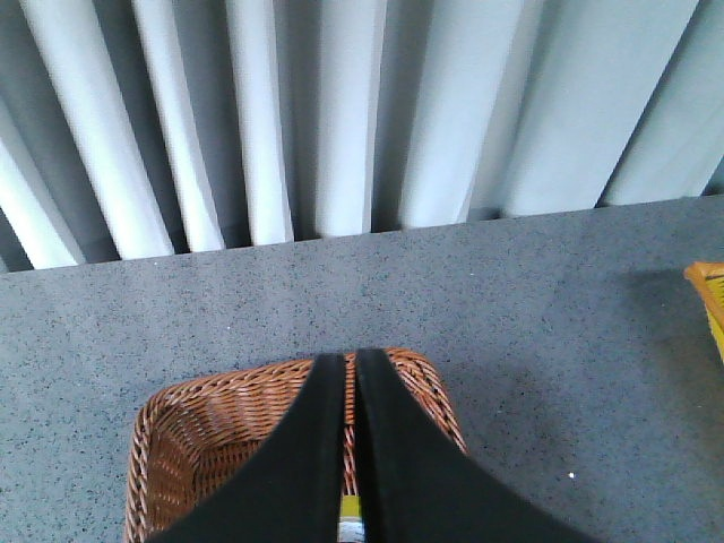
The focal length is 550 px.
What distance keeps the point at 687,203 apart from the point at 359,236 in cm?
44.2

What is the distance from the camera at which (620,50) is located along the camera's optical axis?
1.797 feet

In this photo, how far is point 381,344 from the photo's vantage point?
0.564 metres

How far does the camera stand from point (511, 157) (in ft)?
2.171

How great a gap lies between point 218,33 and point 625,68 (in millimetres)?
397

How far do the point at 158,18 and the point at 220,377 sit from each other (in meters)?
0.293

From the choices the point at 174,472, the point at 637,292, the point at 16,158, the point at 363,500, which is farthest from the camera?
the point at 637,292

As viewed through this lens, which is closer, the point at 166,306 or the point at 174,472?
the point at 174,472

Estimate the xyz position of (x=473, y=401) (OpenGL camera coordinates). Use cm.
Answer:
(10.5, -14.6, -52.7)

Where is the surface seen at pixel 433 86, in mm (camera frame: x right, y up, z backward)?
(70, 157, -546)

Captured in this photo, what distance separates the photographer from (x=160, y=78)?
19.06 inches

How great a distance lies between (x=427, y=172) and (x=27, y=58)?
0.395m

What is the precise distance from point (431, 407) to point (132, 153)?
364mm

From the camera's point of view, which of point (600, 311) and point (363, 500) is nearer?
point (363, 500)

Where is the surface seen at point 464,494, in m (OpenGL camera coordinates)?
(0.012, -0.029, -0.065)

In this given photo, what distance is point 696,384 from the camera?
0.549 m

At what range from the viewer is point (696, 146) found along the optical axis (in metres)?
0.653

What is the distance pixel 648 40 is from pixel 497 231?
0.258 metres

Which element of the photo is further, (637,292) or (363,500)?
(637,292)

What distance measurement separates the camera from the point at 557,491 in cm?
47.4

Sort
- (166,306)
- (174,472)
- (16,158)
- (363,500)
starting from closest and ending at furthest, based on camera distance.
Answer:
(363,500) < (174,472) < (16,158) < (166,306)

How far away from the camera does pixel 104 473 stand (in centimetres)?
46.2

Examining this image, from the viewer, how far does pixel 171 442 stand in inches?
17.38
